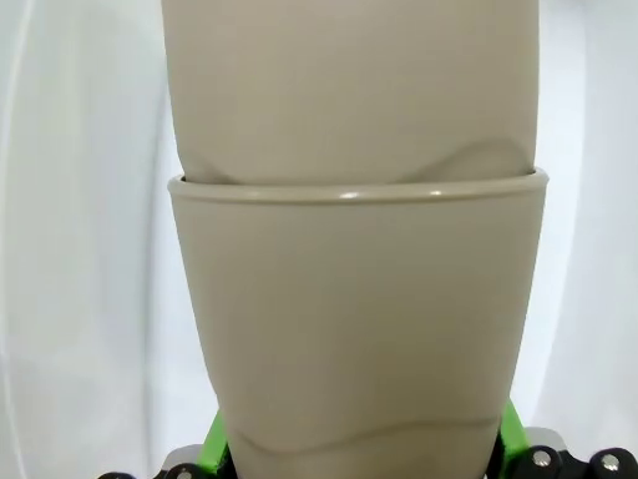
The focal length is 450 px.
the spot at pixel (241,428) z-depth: 9 cm.
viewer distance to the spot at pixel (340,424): 8 cm.
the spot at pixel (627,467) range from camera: 8 cm.
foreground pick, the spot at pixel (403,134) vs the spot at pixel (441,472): The spot at pixel (403,134).
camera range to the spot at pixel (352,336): 7 cm.
